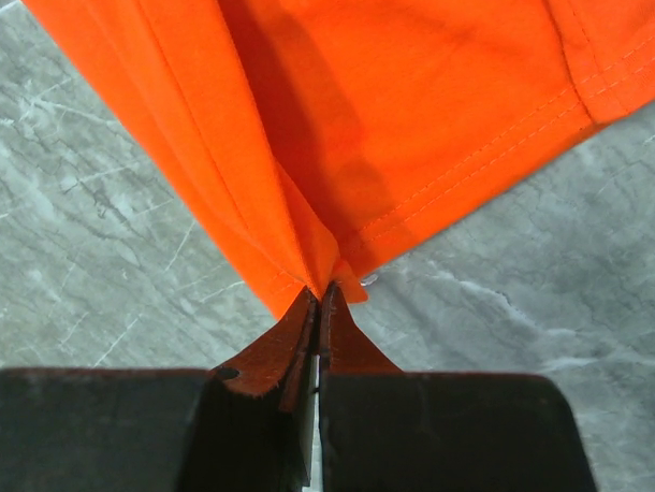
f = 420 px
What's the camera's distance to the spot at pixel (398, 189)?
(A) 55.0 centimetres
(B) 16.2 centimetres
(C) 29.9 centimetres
(B) 16.2 centimetres
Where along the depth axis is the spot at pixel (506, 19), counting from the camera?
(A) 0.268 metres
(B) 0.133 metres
(B) 0.133 metres
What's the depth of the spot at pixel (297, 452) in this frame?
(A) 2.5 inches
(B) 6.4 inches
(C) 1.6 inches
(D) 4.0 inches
(A) 2.5 inches
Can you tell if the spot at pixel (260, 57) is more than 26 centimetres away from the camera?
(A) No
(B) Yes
(A) No
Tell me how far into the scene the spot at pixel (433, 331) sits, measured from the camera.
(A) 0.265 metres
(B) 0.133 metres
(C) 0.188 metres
(C) 0.188 metres
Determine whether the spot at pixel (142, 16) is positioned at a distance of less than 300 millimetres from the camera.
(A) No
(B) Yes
(B) Yes
